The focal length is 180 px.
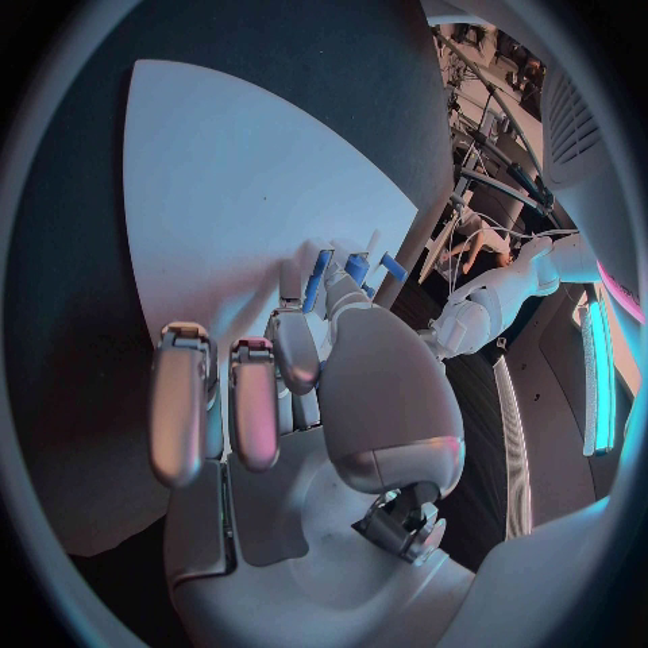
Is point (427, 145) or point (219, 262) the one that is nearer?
point (219, 262)

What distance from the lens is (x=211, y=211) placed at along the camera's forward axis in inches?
2.74

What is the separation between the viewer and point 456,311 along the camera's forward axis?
299 millimetres

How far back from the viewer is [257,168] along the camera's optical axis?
0.07 m

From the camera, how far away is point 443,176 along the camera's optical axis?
320 millimetres

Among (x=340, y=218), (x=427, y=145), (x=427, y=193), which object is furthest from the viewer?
(x=427, y=193)

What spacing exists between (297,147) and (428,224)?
20.59 inches

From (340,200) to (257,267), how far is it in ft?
0.26

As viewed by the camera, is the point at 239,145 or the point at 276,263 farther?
the point at 276,263

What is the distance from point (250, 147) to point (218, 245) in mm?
42

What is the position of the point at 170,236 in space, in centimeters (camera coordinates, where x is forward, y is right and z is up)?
(6.1, -6.5, 3.1)

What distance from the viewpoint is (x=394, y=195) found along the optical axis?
0.19 metres

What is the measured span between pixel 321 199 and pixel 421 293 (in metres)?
2.71

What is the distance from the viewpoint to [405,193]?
21.9 cm

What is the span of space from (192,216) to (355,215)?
0.14 metres

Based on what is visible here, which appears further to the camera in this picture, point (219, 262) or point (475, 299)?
point (475, 299)

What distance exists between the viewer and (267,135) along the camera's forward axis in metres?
0.07

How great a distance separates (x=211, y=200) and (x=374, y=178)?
145 mm

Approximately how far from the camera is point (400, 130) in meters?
0.13

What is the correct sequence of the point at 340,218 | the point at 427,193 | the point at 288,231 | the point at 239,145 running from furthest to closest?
the point at 427,193, the point at 340,218, the point at 288,231, the point at 239,145

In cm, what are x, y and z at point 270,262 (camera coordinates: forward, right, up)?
(11.6, -3.2, 3.3)

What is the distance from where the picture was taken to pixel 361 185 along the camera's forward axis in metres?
0.14

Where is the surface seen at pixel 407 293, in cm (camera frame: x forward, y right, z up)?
(231.6, 121.1, 32.7)
